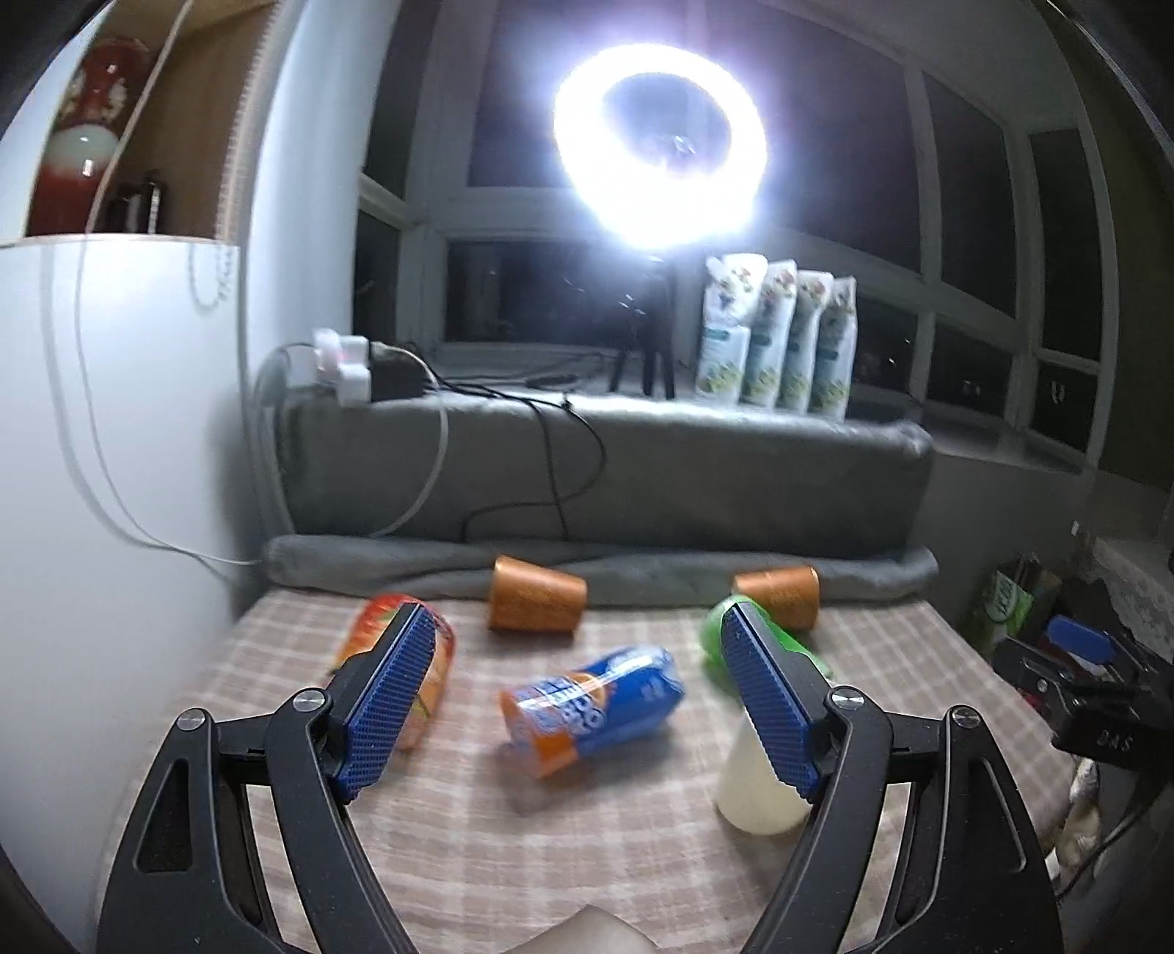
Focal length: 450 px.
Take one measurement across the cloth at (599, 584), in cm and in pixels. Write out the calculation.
Actual size ≈ 6.5 cm
Opposite edges: (599, 606), (601, 545)
Apparent size = sqrt((601 - 599)^2 + (606 - 545)^2) = 61 px
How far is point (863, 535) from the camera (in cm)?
49.6
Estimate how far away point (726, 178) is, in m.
0.439
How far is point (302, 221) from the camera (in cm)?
44.8
